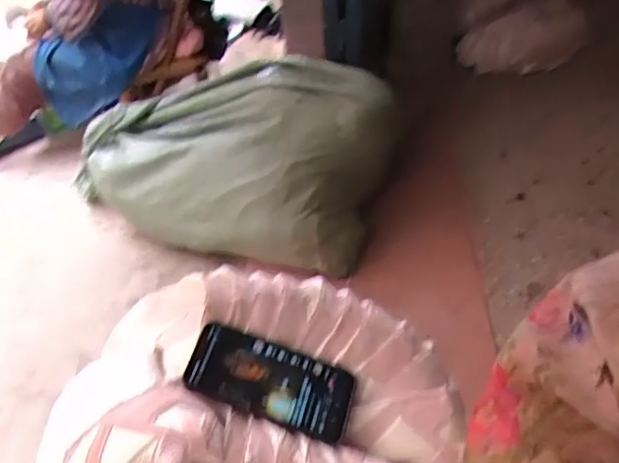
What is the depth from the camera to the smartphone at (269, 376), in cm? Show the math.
Edges: (191, 354), (350, 412)
Actual span parallel to the image plane ≈ 16.9 cm
Span in the image = √((350 - 191)² + (412 - 354)²) = 169 px
Focal length ≈ 560 px
Depth = focal length · actual span / span in the image = 560 · 16.9 / 169 = 56.0 cm
